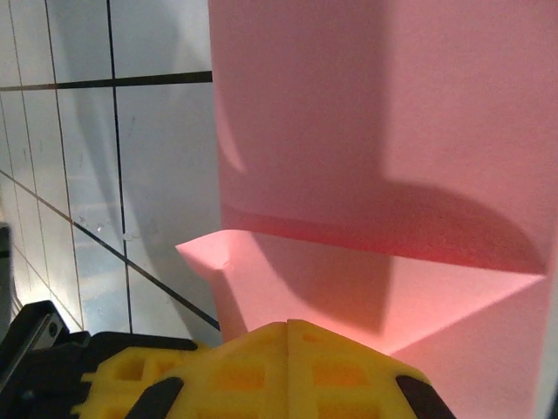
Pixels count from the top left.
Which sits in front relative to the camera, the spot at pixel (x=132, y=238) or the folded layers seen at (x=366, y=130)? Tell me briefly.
The folded layers seen at (x=366, y=130), by the look of it.

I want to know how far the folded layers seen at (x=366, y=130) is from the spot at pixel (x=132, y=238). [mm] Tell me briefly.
approx 156 mm

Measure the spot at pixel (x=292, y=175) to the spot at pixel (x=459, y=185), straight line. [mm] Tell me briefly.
roughly 47 mm

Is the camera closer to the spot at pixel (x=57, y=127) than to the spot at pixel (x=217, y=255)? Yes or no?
No

